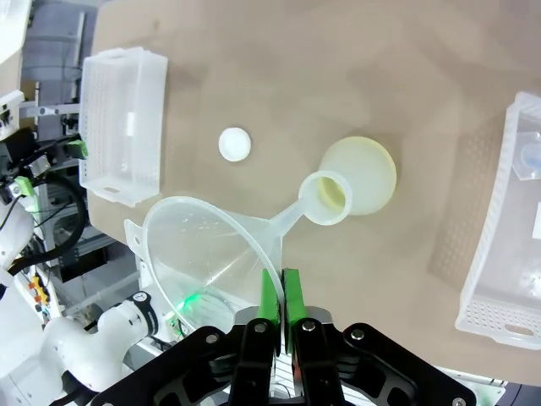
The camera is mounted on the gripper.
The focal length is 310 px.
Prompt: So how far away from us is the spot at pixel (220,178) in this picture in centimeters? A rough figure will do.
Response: About 51 cm.

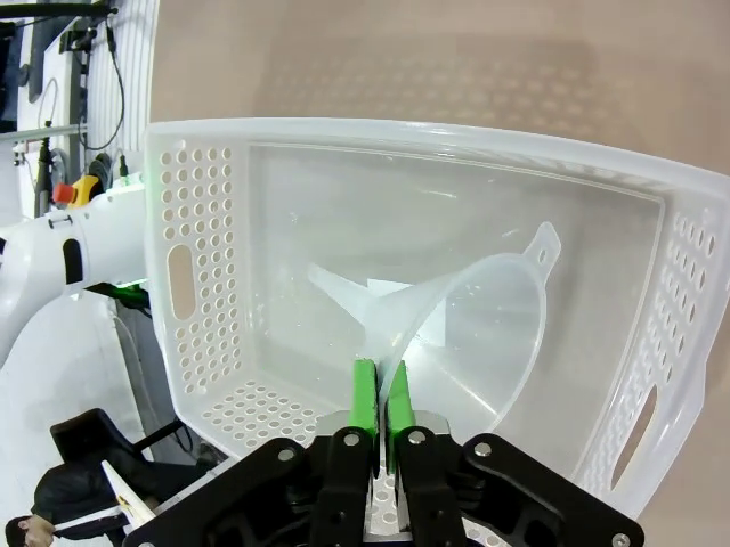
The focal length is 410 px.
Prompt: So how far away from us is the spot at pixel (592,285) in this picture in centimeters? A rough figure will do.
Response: About 18 cm.

